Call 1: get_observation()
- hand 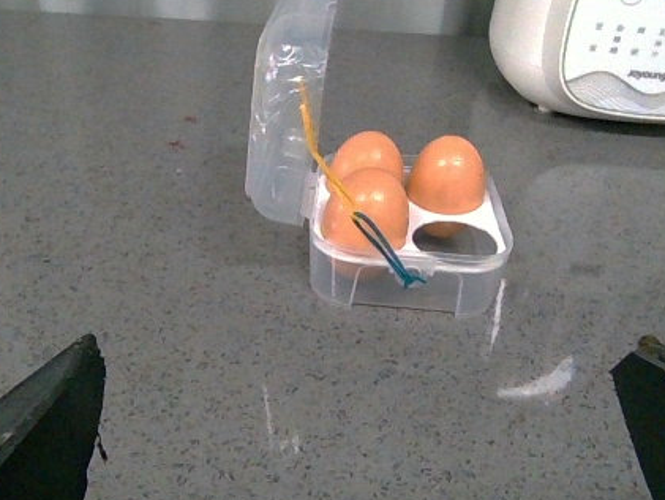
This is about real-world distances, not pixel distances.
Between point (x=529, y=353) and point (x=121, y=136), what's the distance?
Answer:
32 centimetres
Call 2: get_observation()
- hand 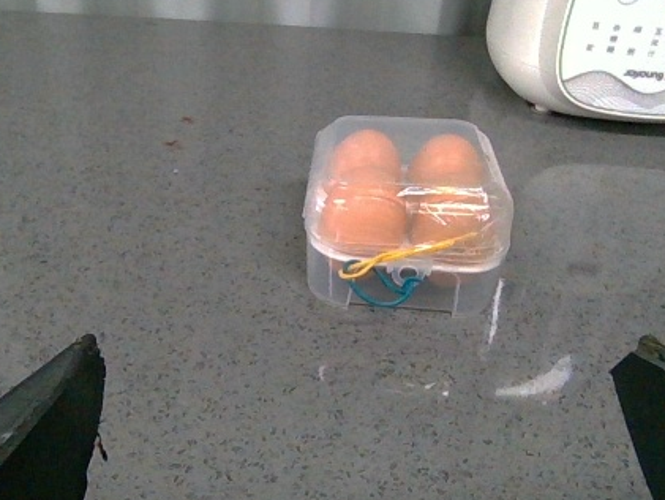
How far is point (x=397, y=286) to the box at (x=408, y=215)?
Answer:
3 centimetres
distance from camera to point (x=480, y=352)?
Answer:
30 centimetres
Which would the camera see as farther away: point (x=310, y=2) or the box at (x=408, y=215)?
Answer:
point (x=310, y=2)
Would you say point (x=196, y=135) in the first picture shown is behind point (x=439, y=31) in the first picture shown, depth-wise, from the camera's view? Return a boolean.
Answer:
false
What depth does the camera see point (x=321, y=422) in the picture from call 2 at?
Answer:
26 centimetres
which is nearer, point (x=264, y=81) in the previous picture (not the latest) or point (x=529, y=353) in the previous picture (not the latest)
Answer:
point (x=264, y=81) in the previous picture (not the latest)
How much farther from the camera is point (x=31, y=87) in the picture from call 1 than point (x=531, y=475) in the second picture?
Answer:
28 centimetres
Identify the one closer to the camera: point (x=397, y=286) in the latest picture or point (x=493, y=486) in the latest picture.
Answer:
point (x=493, y=486) in the latest picture
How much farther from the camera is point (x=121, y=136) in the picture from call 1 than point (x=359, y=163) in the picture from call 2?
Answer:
13 centimetres
